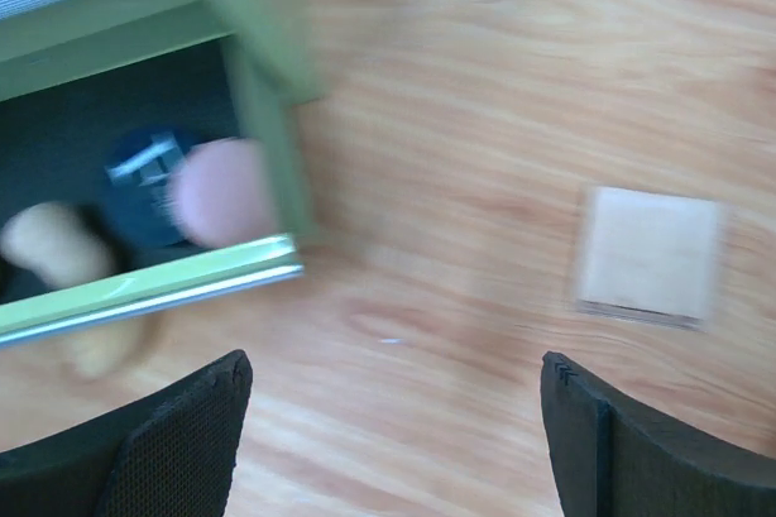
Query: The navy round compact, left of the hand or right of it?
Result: left
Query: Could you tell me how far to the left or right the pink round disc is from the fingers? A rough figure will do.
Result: left 89 mm
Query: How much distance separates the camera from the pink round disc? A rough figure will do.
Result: 259 mm
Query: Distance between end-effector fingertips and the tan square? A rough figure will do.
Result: 187 mm
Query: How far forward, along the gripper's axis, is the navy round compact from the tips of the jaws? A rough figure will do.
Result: 155 mm
